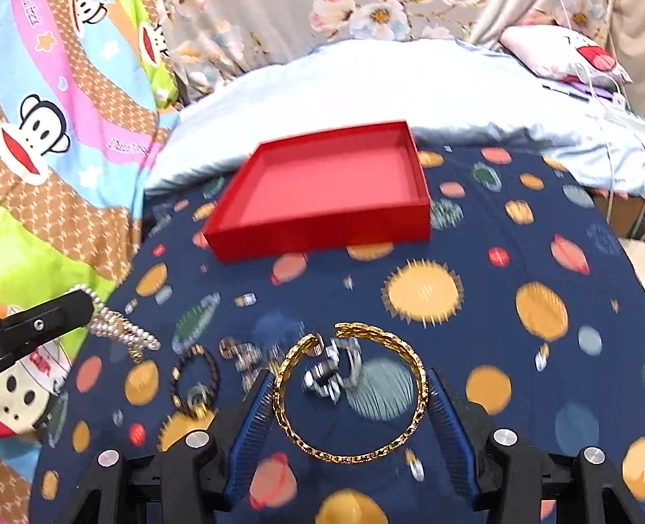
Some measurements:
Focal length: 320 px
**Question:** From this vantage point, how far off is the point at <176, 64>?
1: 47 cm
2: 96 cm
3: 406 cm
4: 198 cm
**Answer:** 2

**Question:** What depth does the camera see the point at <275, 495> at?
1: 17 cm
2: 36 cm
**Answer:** 1

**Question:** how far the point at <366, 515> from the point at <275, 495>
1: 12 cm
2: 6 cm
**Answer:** 2

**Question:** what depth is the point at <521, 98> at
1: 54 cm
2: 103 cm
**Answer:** 1

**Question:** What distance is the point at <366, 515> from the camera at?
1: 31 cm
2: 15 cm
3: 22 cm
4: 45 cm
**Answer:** 2

